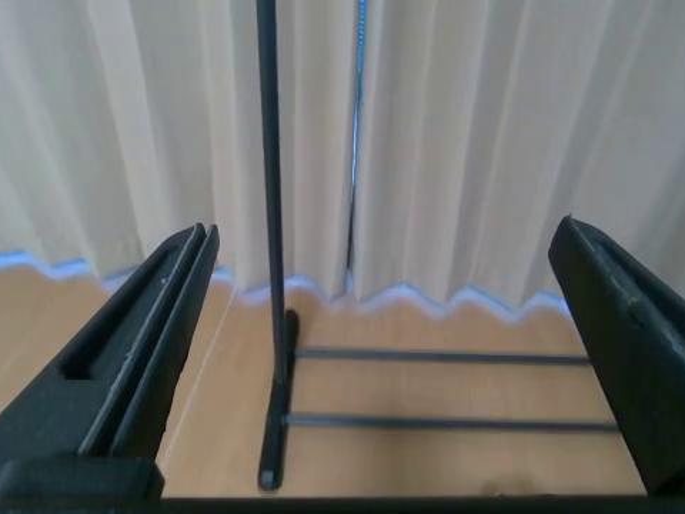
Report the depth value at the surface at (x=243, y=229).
1.020 m
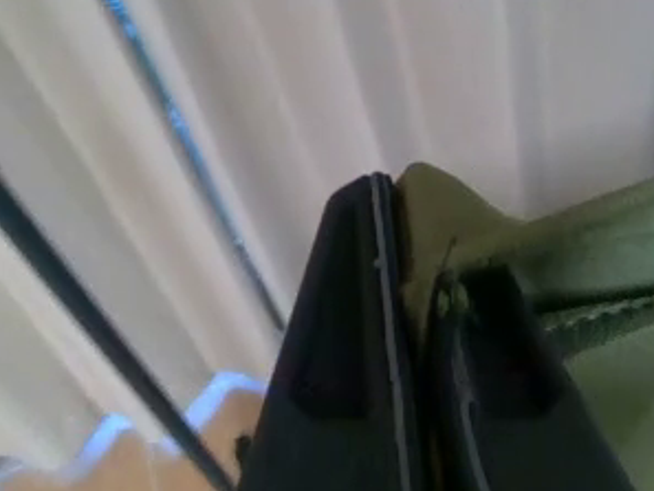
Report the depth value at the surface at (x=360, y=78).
0.806 m
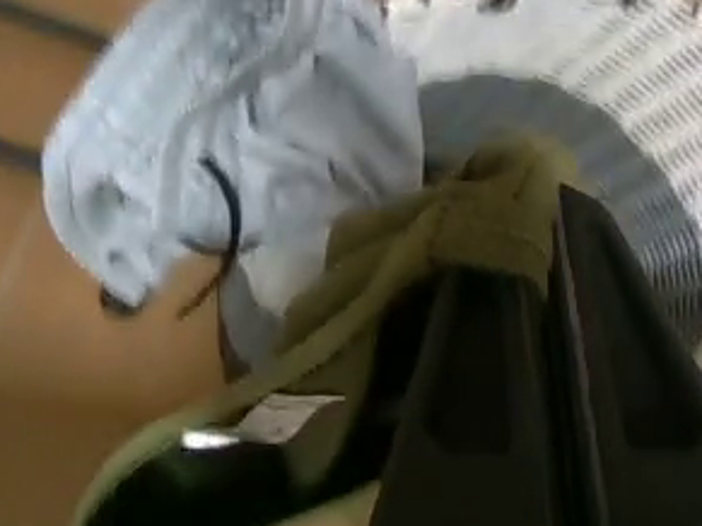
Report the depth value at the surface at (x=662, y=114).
0.663 m
